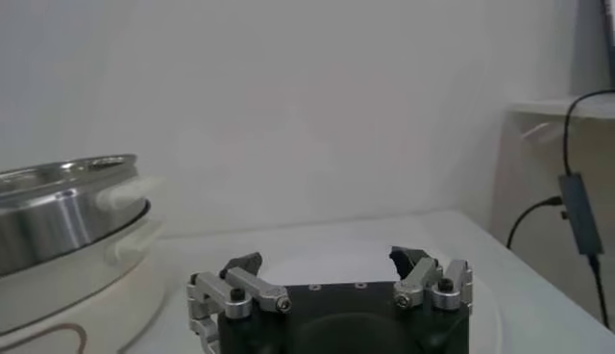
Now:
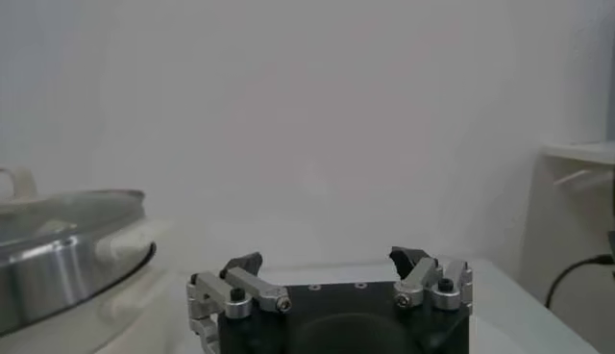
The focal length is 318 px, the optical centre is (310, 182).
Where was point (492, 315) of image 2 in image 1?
[458, 253]
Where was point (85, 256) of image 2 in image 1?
[86, 205]
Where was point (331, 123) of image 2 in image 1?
[310, 85]
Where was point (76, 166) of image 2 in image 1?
[65, 136]
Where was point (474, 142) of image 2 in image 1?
[446, 100]
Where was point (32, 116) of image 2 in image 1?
[15, 88]
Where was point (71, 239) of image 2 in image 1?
[72, 190]
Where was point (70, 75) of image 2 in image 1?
[50, 44]
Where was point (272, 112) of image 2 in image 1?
[253, 76]
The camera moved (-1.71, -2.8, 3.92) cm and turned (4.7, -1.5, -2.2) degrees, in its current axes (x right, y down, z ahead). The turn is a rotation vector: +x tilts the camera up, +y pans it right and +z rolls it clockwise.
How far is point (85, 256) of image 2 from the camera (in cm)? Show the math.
Same point in image 1: (86, 205)
Lens distortion: small
Corrected for the turn = (86, 205) rotated by (-4.7, 1.5, 2.2) degrees = (95, 222)
Parallax in y = 222 - 256 = -34 px
Pixels from centre = 222 - 182 = 40 px
Depth = (focal length * move down - pixels from centre * move ahead) / parallax = (318 * (-2.8) - 40 * 3.92) / (-34) = (-890.4 - 156.8) / (-34) = -1047.2 / (-34) = 30.8 cm
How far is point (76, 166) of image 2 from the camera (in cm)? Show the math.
Same point in image 1: (65, 136)
Lens distortion: small
Corrected for the turn = (65, 136) rotated by (-4.7, 1.5, 2.2) degrees = (82, 154)
Parallax in y = 154 - 166 = -12 px
Pixels from centre = 154 - 182 = -28 px
Depth = (focal length * move down - pixels from centre * move ahead) / parallax = (318 * (-2.8) - (-28) * 3.92) / (-12) = (-890.4 - (-109.76)) / (-12) = -780.64 / (-12) = 65.1 cm
